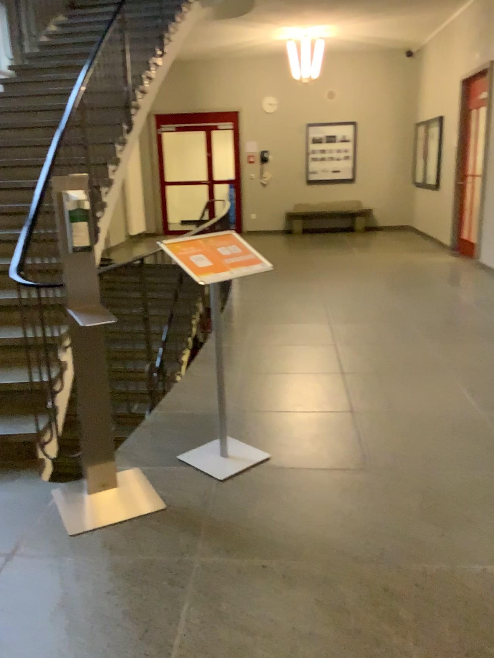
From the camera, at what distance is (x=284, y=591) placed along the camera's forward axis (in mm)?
1993

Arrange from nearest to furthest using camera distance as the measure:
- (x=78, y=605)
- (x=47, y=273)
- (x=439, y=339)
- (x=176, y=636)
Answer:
(x=176, y=636) → (x=78, y=605) → (x=47, y=273) → (x=439, y=339)

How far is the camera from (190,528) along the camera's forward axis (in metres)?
2.36

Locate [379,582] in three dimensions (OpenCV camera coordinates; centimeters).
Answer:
(44, 85, 203)

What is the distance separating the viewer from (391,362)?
424cm

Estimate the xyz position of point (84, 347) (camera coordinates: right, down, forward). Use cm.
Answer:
(-66, 8, 245)

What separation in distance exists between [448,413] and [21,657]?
2453 millimetres

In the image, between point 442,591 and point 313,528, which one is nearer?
point 442,591

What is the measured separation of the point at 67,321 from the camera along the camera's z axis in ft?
8.46

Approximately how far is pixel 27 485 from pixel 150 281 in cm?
135

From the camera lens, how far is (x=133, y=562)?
2.15 m

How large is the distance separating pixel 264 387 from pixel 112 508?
60.6 inches

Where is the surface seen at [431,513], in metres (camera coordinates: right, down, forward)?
(0.73, 0.74, 2.42)

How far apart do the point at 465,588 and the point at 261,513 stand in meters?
0.81

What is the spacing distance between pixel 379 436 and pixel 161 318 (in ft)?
4.83

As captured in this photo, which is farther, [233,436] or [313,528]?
[233,436]

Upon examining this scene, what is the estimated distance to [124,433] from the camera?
10.1 ft

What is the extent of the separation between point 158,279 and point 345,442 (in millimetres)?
1468

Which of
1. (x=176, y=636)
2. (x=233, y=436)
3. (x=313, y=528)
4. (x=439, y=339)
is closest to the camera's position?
(x=176, y=636)

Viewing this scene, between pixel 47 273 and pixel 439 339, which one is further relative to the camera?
pixel 439 339

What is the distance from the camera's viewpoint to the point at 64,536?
7.60 feet

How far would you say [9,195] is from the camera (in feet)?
14.9

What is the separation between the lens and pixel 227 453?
2976 millimetres
